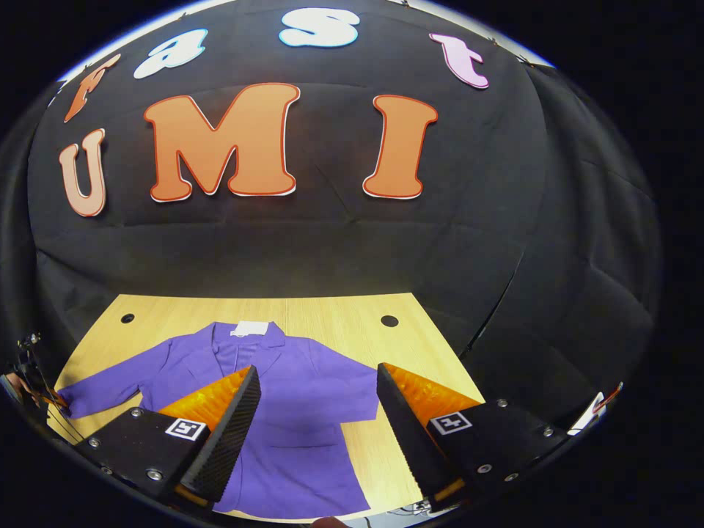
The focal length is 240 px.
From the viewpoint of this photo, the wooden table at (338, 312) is 69.4cm away.
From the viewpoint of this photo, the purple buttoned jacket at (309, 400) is 38.2cm away.
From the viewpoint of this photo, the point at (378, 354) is 54.6cm away.
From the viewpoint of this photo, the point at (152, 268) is 50.2cm away.
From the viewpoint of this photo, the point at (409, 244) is 66.9cm away.
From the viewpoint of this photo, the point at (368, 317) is 68.7cm away.
